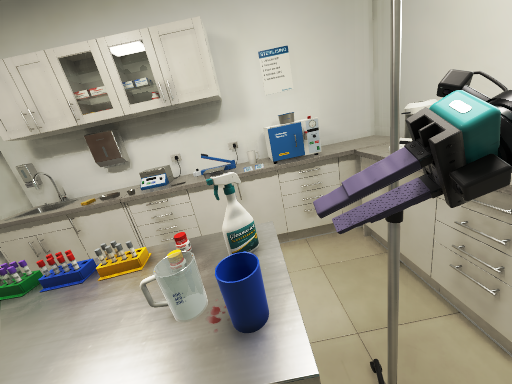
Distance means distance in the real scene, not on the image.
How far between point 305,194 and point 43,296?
5.839ft

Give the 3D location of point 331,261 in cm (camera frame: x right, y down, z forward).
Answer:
(65.7, 60.5, 178.9)

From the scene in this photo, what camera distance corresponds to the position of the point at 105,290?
2.072 ft

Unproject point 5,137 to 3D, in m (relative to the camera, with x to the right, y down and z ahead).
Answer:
(-2.263, -0.492, 1.858)

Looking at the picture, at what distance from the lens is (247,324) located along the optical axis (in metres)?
0.40

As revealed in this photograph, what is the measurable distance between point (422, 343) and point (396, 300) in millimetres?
854

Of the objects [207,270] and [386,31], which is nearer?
[207,270]

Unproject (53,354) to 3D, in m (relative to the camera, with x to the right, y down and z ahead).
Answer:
(-0.447, 0.358, 0.454)

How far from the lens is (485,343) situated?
1.02 m

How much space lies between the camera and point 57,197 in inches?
92.55

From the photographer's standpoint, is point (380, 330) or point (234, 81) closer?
point (380, 330)

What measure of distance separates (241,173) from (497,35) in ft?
5.71

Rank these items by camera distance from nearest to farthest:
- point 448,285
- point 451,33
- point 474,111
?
point 474,111 → point 448,285 → point 451,33

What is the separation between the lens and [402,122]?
1.89 metres

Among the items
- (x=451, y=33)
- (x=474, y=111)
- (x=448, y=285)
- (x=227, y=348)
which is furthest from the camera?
(x=451, y=33)

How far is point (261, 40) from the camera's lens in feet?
6.56

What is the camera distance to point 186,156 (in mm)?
2293

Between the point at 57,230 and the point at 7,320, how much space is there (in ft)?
5.85

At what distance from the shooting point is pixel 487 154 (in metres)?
0.19

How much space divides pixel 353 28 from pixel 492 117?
252.4 cm

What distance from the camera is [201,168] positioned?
234.3 cm

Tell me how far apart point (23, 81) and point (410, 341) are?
334.6 cm
